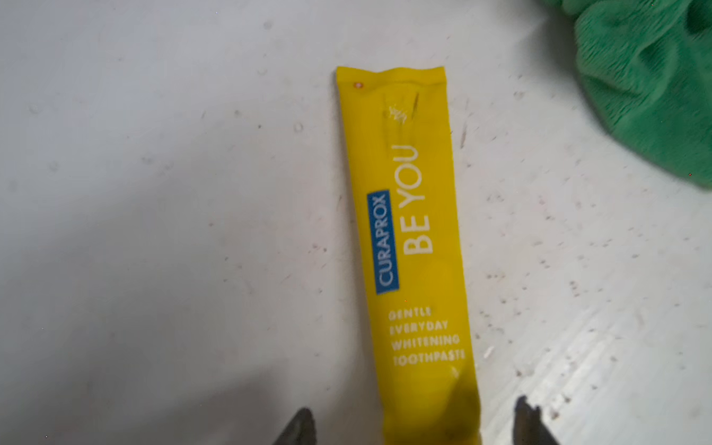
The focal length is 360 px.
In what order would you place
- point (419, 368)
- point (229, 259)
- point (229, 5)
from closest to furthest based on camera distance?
point (419, 368) → point (229, 259) → point (229, 5)

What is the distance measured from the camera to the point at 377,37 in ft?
0.499

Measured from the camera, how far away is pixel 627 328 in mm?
117

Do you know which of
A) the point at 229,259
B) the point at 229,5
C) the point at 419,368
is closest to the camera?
the point at 419,368

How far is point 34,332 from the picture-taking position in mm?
134

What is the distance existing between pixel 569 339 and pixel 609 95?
0.296ft

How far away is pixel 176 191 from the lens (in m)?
0.142

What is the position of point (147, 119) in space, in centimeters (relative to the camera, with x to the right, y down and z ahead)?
(-7.9, -3.7, 15.1)

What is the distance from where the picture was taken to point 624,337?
0.381 feet

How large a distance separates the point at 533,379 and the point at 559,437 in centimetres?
1.9

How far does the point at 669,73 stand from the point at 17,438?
0.246 meters

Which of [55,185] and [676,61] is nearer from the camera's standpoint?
[676,61]

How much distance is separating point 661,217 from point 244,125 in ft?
0.555

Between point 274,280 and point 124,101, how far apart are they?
91 millimetres

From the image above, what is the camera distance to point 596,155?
134mm

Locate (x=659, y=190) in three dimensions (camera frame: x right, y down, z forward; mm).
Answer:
(124, -12, 128)

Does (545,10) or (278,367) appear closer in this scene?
(278,367)

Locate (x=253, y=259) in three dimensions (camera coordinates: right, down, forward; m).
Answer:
(-0.035, 0.012, 0.134)

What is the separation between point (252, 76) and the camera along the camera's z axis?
0.499ft

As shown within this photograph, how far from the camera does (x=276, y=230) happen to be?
13.6cm

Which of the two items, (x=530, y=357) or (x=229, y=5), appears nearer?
(x=530, y=357)

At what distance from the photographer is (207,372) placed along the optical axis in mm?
126

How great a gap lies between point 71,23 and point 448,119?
0.159 m
